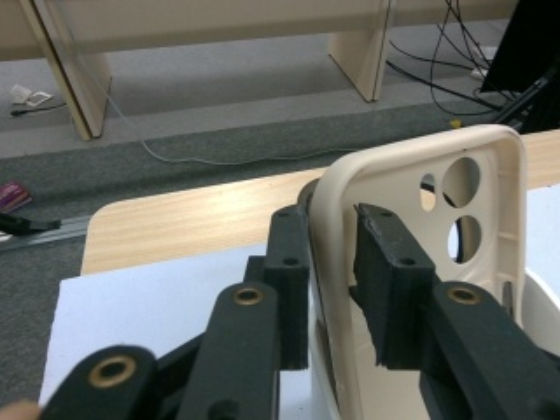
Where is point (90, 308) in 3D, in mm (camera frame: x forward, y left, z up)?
(256, 125, -65)

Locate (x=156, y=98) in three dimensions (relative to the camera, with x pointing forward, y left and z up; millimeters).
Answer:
(1792, 570, 516)

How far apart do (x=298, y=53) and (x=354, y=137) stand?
0.840m

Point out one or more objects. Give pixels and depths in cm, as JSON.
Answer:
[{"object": "case", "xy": [462, 254], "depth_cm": 13.2}]

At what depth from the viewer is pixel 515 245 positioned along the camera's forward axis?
0.412 ft

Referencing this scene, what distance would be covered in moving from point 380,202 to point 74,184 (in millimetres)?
1489

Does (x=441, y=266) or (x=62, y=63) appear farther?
(x=62, y=63)

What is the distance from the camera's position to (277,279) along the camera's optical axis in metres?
0.076

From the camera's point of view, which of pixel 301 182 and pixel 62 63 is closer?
pixel 301 182

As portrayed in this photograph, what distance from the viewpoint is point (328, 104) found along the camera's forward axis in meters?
1.709

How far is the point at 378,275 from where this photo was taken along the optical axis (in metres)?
0.079

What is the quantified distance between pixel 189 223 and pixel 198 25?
125.9 cm

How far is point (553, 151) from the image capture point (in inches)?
15.66

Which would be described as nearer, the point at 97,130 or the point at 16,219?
the point at 16,219

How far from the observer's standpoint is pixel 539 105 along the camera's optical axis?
4.160ft

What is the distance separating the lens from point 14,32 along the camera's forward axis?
50.13 inches

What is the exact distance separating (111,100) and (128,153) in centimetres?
42.4

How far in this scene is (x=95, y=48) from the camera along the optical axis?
1377 mm
